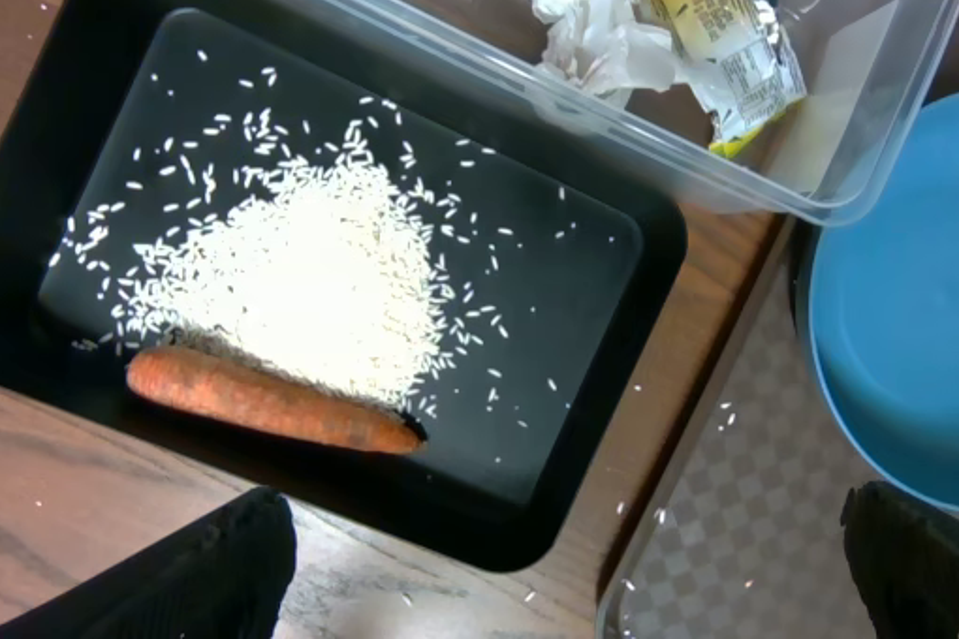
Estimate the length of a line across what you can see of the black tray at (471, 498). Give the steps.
Actual size ≈ 27.9 cm
Opposite edges: (3, 137), (628, 376)
Apparent size = √((628 - 3)² + (376 - 137)²) = 669 px
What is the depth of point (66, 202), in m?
0.273
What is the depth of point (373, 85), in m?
0.287
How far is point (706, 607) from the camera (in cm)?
32.4
